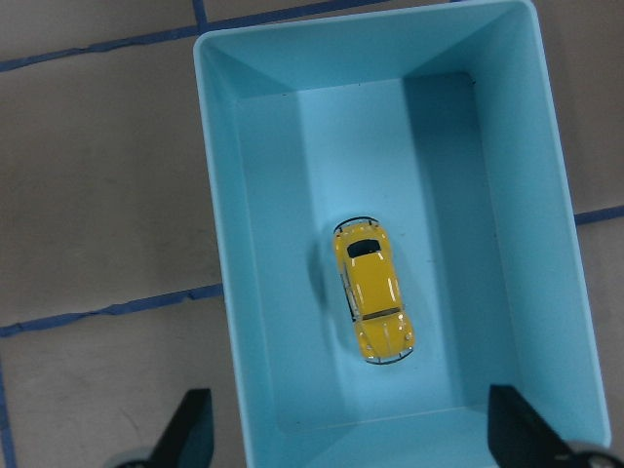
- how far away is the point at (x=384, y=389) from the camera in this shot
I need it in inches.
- 15.5 inches
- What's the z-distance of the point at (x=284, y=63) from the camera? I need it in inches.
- 14.2 inches
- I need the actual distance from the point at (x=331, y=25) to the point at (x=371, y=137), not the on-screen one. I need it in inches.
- 4.6 inches
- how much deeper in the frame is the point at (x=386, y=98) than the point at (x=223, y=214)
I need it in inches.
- 3.8 inches
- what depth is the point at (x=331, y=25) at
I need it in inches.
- 12.4 inches
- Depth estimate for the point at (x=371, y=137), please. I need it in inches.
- 16.0 inches
